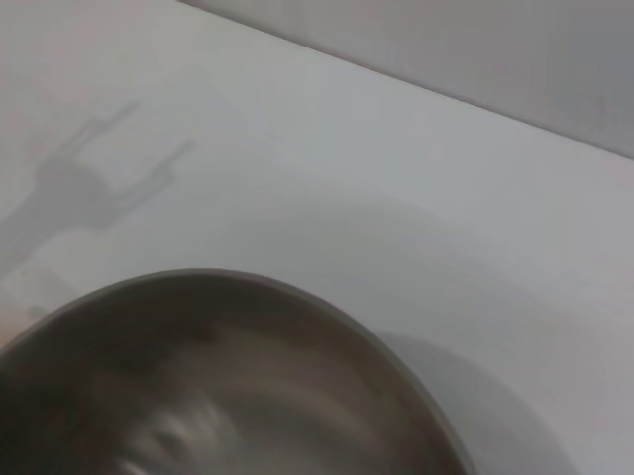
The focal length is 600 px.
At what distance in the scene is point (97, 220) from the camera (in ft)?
1.270

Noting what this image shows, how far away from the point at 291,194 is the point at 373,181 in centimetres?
5.2

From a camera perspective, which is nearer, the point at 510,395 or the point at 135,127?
the point at 510,395

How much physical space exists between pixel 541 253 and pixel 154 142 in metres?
0.264

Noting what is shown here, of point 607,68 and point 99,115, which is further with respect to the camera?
point 99,115

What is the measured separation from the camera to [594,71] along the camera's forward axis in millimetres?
327

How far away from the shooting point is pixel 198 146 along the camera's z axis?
40.9cm

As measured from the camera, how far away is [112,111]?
44.4 cm

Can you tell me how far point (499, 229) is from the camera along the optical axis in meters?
0.337

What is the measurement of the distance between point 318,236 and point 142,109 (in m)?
0.180

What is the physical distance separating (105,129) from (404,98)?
0.214m

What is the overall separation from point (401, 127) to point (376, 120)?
0.059 feet

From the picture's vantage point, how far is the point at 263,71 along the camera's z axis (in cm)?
43.9

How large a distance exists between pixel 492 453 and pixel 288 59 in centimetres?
30.1

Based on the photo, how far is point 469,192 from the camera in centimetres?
35.4

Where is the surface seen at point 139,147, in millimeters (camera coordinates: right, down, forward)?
(-128, -63, 418)

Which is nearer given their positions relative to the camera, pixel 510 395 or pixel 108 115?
pixel 510 395

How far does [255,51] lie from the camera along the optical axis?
0.451 meters

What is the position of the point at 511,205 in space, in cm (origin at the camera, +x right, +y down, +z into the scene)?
(10.7, -1.9, 34.5)

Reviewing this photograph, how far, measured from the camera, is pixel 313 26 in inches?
16.59

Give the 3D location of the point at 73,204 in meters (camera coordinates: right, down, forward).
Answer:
(-0.165, -0.023, 0.399)
